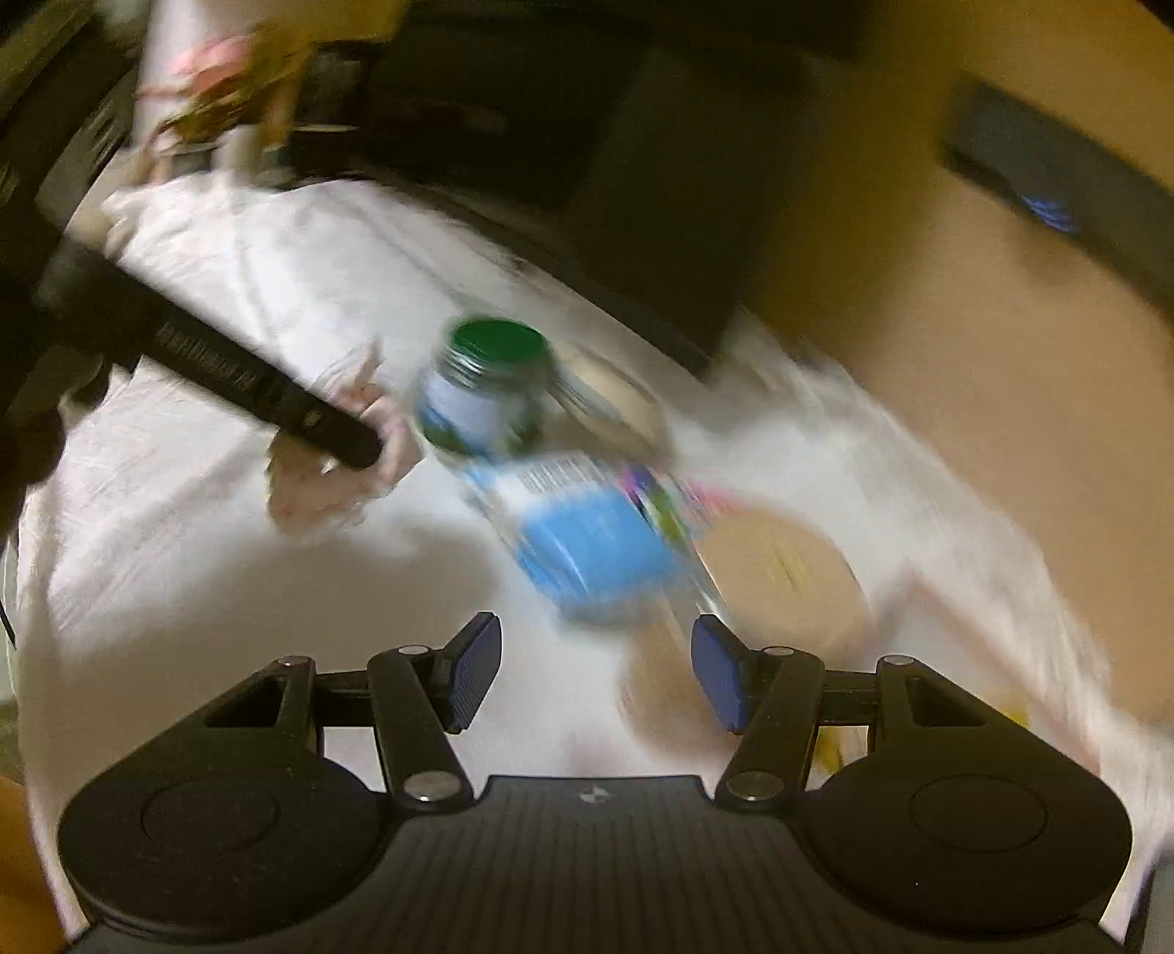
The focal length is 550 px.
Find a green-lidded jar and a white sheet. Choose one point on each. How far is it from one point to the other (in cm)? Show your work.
Green-lidded jar: at (478, 405), depth ≈ 29.3 cm
White sheet: at (161, 584), depth ≈ 18.1 cm
Gap across the image ≈ 15.4 cm
Depth gap = 29.3 − 18.1 = 11.2 cm
Total distance = √(gap across the image² + depth gap²) = √(15.4² + 11.2²) = 19.0 cm
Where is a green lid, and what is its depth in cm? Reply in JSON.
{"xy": [495, 343], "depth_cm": 30.1}
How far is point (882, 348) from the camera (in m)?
0.369
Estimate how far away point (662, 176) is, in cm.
32.0
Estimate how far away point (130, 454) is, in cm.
20.8
